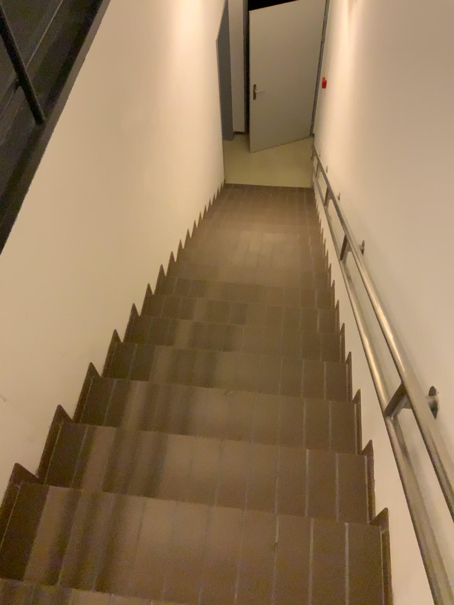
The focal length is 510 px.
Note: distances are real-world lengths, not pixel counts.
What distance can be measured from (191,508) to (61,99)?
4.69 ft

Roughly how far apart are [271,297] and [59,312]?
1692 millimetres

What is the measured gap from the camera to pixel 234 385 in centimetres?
235

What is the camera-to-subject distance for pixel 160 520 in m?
1.57

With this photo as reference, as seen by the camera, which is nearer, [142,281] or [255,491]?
[255,491]

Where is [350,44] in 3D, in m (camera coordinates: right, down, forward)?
(0.82, -1.66, 3.35)

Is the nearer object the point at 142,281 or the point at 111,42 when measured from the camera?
the point at 111,42

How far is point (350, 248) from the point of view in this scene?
2.57 meters

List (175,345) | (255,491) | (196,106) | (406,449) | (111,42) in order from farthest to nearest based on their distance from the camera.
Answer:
(196,106), (175,345), (111,42), (255,491), (406,449)

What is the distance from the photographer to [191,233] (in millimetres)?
4449

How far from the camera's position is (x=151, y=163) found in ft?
10.0

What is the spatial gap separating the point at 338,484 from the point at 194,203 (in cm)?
330

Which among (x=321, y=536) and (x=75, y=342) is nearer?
(x=321, y=536)

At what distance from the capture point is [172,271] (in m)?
3.64

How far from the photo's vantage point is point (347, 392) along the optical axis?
88.7 inches

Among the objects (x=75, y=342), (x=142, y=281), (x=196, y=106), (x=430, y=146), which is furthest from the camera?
(x=196, y=106)

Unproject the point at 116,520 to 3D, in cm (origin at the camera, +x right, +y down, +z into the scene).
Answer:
(-34, 70, 158)

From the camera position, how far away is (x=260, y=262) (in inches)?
154

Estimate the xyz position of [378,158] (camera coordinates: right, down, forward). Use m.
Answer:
(0.64, -0.58, 2.12)

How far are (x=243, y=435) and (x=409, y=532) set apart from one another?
808 mm

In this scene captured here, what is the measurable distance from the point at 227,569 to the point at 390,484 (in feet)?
1.77

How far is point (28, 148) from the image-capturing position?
5.44ft

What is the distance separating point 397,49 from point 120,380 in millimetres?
1773
